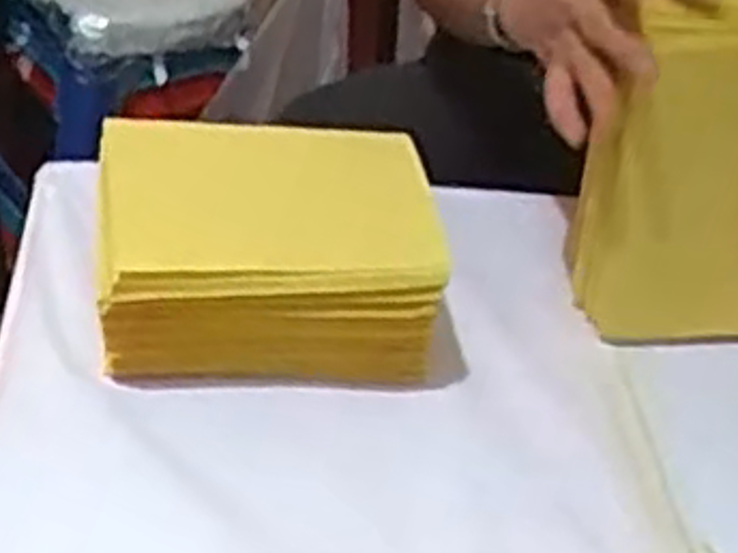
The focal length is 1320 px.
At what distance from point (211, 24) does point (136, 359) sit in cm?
125.7

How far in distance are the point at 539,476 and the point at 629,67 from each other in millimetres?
199

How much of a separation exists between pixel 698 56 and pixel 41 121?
51.74 inches

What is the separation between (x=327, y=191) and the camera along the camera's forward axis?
662 mm

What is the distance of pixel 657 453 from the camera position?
653 millimetres

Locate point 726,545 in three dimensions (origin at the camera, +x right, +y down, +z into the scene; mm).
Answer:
(159, 120, 609)

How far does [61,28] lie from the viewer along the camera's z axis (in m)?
1.708

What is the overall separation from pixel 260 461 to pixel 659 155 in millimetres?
299

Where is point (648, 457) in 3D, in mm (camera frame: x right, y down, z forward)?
(134, 87, 652)

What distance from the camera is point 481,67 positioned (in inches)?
38.80

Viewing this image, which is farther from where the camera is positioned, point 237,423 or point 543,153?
point 543,153

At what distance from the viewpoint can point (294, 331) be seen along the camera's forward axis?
638mm

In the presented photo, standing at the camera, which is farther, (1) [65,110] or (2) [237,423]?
(1) [65,110]

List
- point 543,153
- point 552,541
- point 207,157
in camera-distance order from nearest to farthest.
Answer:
point 552,541 → point 207,157 → point 543,153

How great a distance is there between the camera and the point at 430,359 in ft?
2.168

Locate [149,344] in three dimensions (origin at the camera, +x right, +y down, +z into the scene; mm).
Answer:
(-107, 33, 637)

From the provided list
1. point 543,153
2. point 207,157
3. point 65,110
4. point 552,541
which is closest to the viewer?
point 552,541

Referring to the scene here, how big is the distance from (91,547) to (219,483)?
0.235 ft

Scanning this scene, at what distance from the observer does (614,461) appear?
64.3 centimetres

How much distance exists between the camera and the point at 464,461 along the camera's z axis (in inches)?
24.79

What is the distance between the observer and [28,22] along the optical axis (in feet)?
5.754

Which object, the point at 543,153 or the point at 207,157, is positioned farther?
the point at 543,153
